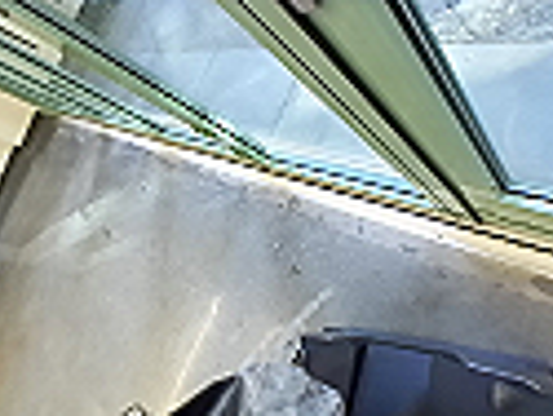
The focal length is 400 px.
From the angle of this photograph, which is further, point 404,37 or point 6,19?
point 6,19

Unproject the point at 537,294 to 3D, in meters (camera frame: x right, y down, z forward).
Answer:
(0.669, 0.222, 0.966)

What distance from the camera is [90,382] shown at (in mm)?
2167

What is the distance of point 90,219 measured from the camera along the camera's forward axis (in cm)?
278.6

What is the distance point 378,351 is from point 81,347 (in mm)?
1945

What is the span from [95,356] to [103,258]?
0.563 m

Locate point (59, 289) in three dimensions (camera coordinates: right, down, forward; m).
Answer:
(-1.406, 0.537, 2.746)

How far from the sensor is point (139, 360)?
1968mm

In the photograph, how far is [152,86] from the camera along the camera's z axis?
50.20 inches

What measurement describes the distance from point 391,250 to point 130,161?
6.469 feet

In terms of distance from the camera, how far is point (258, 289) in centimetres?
160.3

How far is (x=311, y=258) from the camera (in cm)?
147.7

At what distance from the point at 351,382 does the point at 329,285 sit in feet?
1.422

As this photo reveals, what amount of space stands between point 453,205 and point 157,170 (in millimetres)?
1844

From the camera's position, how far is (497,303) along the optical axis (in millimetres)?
1020

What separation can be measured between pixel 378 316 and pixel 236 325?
0.630 metres

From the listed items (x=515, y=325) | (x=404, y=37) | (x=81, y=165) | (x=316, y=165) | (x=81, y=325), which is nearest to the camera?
(x=404, y=37)

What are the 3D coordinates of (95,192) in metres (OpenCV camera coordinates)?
(-1.240, -0.107, 2.876)

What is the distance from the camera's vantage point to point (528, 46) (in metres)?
1.205

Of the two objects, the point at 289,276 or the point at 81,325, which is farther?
the point at 81,325

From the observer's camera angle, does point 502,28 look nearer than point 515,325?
No

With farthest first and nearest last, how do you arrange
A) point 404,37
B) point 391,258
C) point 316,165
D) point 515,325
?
1. point 316,165
2. point 391,258
3. point 515,325
4. point 404,37

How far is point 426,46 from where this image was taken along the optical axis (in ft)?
1.501
